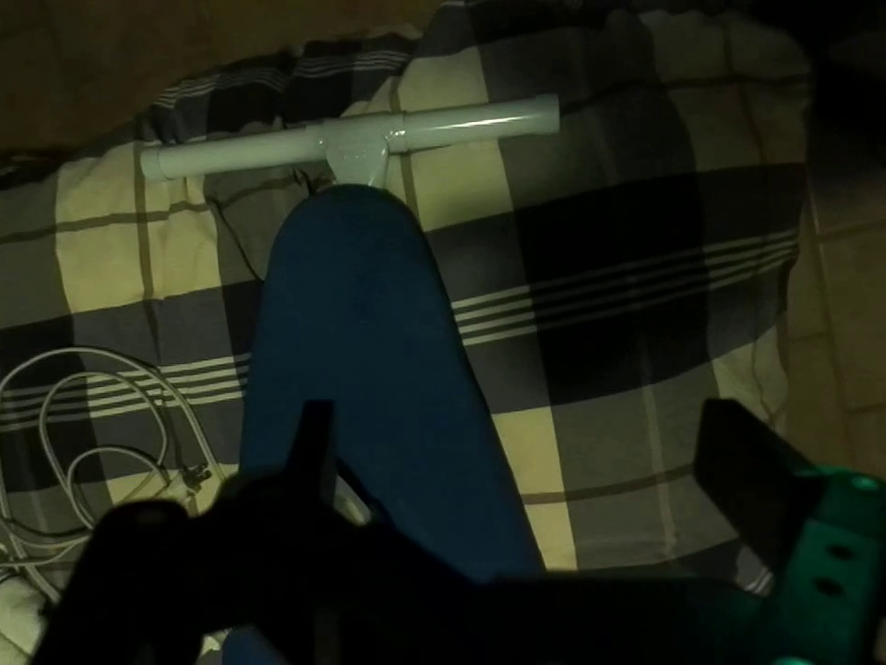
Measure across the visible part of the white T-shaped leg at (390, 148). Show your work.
Physical span ≈ 34.5 cm
Edges: (145, 178), (557, 129)
Span in the image = sqrt((557 - 145)^2 + (178 - 129)^2) = 415 px
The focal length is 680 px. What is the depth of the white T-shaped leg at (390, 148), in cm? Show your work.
Distance from the camera = focal length * physical span / span in the image = 680 * 34.5 / 415 = 56.5 cm
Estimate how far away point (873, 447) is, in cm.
112.9
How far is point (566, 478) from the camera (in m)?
0.548
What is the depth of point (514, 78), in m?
0.543
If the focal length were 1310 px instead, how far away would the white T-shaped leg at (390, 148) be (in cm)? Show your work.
Distance from the camera = focal length * physical span / span in the image = 1310 * 34.5 / 415 = 108.9 cm
